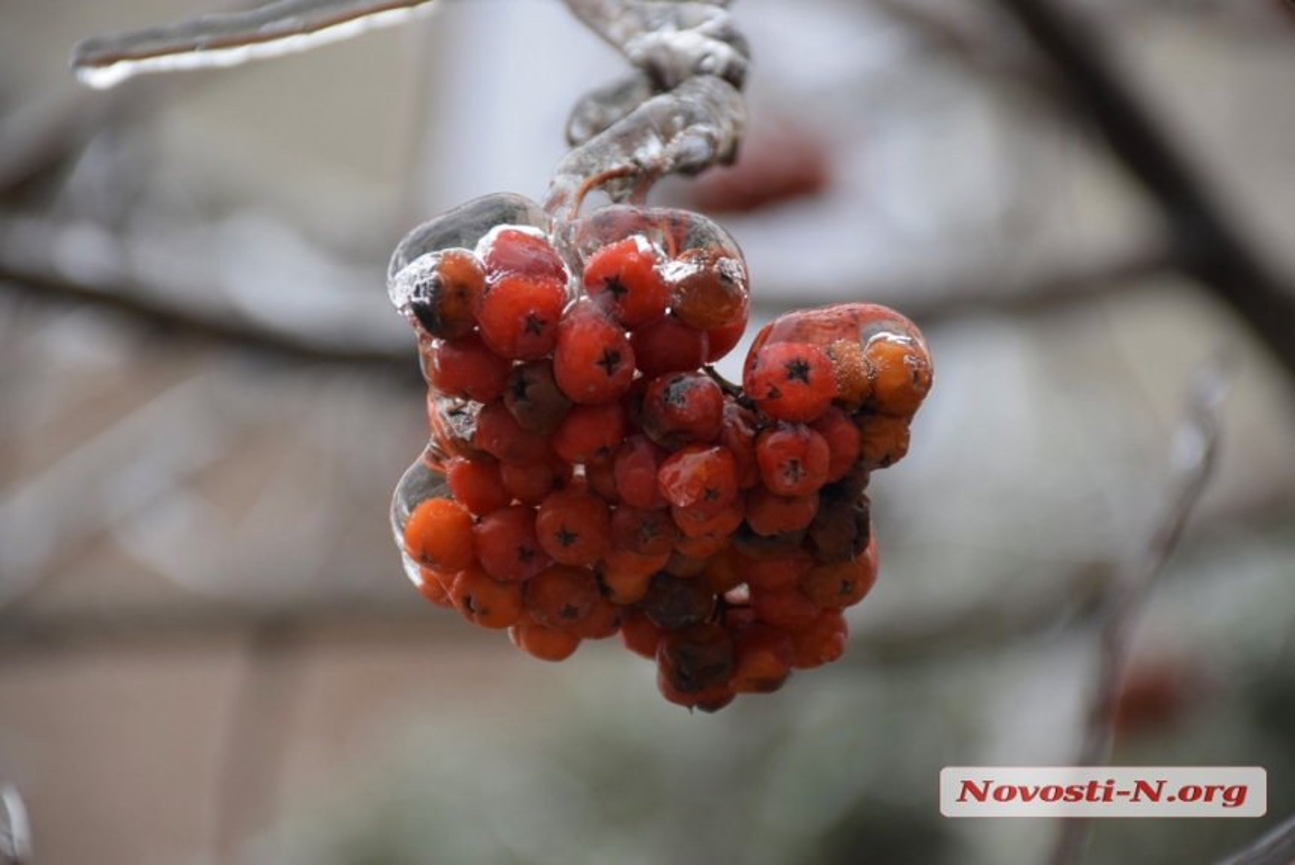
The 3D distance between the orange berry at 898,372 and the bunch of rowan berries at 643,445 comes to 3 centimeters.
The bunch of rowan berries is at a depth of 23 centimeters.
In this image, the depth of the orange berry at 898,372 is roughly 23 centimeters.
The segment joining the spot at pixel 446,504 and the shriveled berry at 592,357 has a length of 3 centimeters.
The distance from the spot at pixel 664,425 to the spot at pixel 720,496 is 1 centimeter.
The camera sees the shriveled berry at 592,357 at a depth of 22 centimeters.
